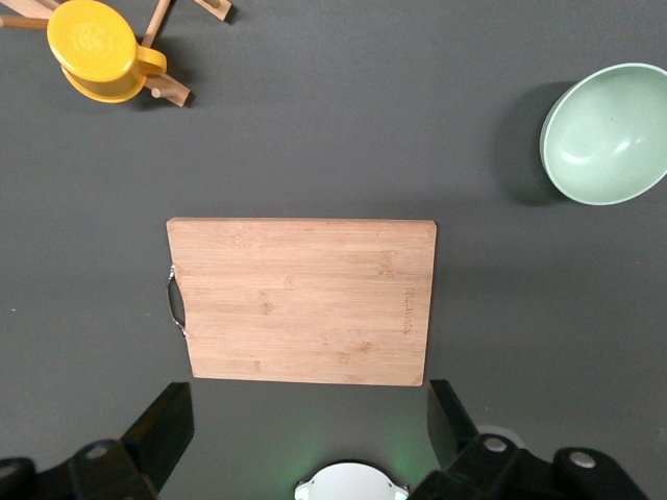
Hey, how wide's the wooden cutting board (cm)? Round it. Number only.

32

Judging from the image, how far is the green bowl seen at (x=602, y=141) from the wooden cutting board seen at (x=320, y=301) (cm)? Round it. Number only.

37

